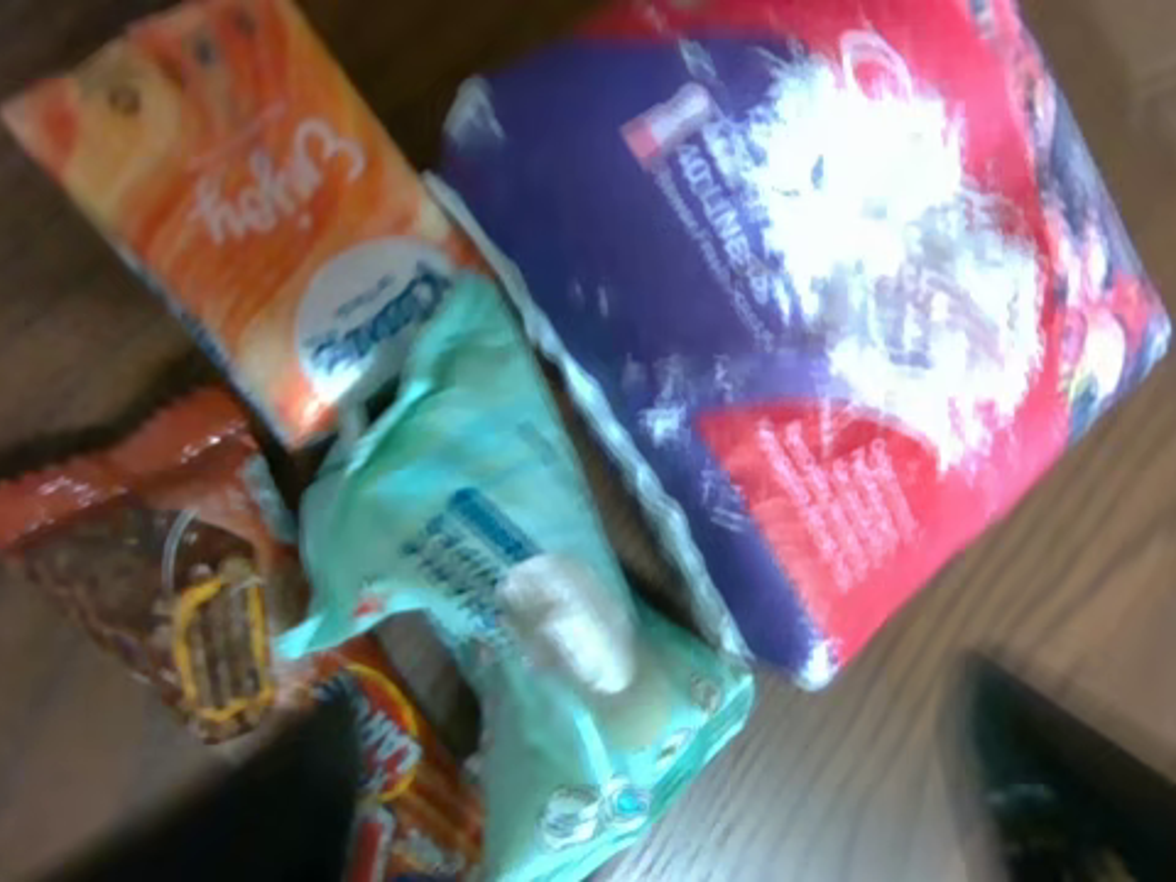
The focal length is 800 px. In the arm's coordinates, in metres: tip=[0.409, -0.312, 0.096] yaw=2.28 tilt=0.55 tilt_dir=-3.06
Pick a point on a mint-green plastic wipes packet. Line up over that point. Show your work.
Mint-green plastic wipes packet: pixel (452, 530)
Going straight down, the gripper lands at: (537, 620)
Gap right in the picture: about -0.016 m
Gap up in the picture: about 0.017 m
Picture right, in the arm's axes = (cos(yaw), sin(yaw)) = (cos(2.28), sin(2.28)) = (-0.651, 0.759)
Picture up, in the arm's axes = (-sin(yaw), cos(yaw)) = (-0.759, -0.651)
Move = gap right * picture right + gap up * picture up = -0.016 * (-0.651, 0.759) + 0.017 * (-0.759, -0.651) = (-0.002, -0.023) m
New position = tip + move = (0.409, -0.312) + (-0.002, -0.023) = (0.407, -0.335) m
Distance to move = sqrt((-0.002)^2 + (-0.023)^2) = 0.023 m
Lined up before moving (within 0.02 m)? 0.023 >= 0.02, so no
